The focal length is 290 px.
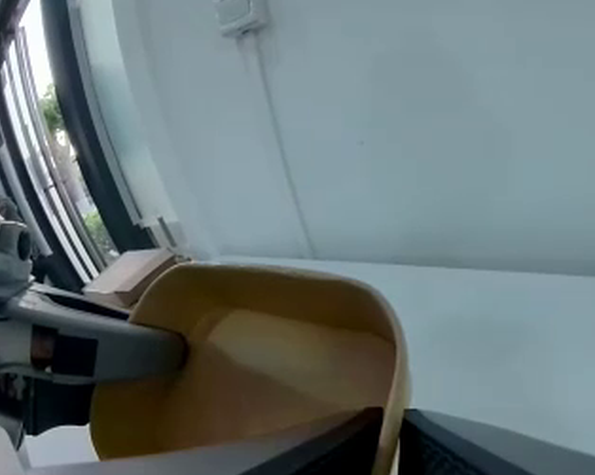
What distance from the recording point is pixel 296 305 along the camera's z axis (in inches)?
6.02

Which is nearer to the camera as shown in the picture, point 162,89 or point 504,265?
point 504,265

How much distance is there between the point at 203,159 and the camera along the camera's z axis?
0.701 metres

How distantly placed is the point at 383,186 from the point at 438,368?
33.8 centimetres

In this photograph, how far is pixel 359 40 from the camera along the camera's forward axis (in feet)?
1.374

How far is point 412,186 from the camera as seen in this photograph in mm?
475

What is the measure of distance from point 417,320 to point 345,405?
0.871ft

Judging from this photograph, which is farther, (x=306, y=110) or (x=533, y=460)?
(x=306, y=110)

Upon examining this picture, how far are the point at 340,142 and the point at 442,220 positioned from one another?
0.233 metres

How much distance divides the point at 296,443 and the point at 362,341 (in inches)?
2.65

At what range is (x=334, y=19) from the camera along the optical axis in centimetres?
42.3

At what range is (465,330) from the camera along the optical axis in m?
0.300

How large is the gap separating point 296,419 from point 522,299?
0.345 m

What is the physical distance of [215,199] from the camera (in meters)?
0.741

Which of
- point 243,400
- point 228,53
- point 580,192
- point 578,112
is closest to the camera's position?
point 243,400

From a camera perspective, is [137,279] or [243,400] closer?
[243,400]

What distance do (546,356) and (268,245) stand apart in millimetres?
614

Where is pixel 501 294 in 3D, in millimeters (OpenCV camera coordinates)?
(280, 77, 325)

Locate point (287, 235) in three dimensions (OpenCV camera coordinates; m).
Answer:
(-0.024, -0.004, 0.673)

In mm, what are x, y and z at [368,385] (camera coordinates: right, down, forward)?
(30, 70, 122)

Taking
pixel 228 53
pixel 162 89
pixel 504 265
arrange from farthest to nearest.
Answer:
1. pixel 162 89
2. pixel 228 53
3. pixel 504 265

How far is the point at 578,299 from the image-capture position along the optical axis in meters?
0.250

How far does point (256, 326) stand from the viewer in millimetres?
170
